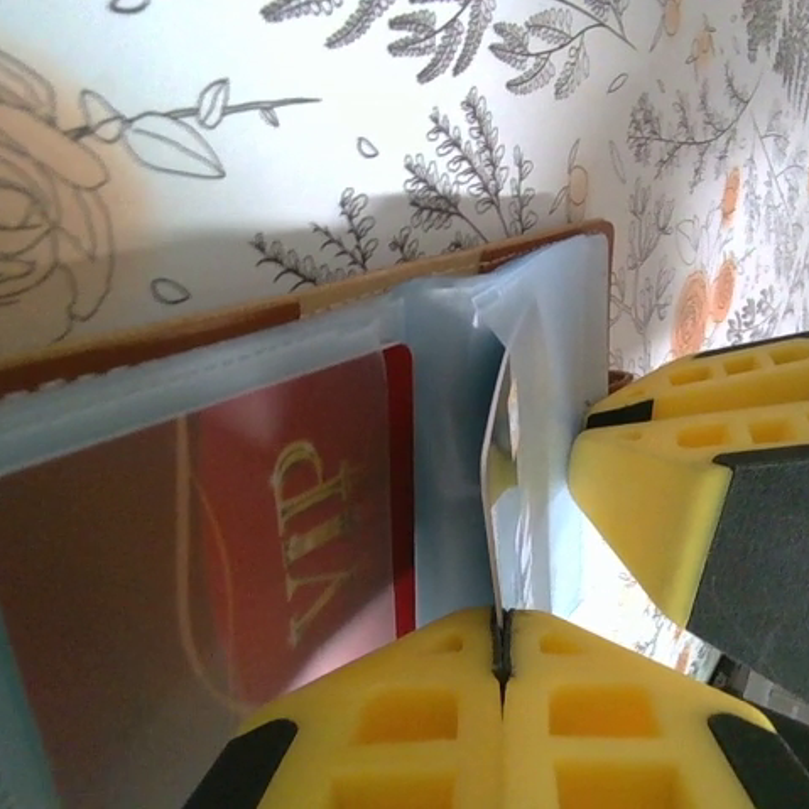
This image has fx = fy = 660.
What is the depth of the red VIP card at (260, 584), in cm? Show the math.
True size: about 5.8 cm
Endpoints: (19, 665), (411, 534)
Size in the image = sqrt((411 - 19)^2 + (665 - 534)^2) = 413 px
Distance from the camera = focal length * true size / size in the image = 660 * 5.8 / 413 = 9.3 cm
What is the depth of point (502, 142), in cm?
12.5
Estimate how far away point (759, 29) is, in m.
0.243
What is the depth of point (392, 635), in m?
0.114
